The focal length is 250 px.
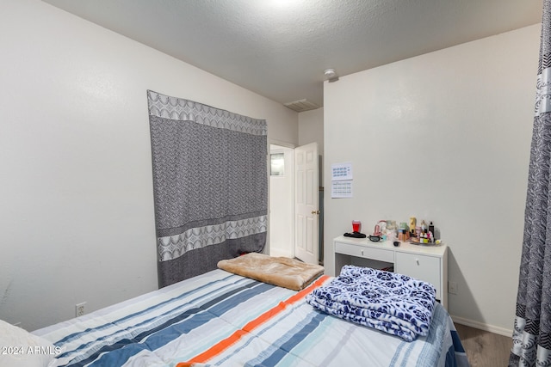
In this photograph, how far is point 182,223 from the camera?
8.42 feet

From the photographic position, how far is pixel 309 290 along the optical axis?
1.64m

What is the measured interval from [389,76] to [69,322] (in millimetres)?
3186

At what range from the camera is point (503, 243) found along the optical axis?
216 cm

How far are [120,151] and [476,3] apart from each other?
291cm

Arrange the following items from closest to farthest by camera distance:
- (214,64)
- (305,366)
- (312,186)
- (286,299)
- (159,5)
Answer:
1. (305,366)
2. (286,299)
3. (159,5)
4. (214,64)
5. (312,186)

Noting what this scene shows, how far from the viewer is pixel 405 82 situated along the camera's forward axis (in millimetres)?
2588

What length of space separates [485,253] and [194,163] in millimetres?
2854

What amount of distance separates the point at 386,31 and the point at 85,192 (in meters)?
2.72

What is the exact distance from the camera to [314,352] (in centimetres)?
103

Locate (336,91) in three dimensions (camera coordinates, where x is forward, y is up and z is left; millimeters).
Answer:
(3010, 1088, -717)

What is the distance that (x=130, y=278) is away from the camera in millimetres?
2223

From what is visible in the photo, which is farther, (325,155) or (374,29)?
(325,155)

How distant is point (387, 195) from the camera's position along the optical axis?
2697 mm

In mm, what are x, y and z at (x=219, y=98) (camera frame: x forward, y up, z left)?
(3029, 1013, 670)

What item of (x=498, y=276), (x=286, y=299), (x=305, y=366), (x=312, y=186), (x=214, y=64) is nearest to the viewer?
(x=305, y=366)

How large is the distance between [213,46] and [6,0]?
135 cm

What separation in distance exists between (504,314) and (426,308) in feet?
5.40

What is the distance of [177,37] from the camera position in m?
2.18

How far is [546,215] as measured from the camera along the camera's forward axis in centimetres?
117

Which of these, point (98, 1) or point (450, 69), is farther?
point (450, 69)

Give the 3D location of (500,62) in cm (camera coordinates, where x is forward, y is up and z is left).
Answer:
(216, 103, -190)

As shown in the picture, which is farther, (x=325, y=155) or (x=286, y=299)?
(x=325, y=155)
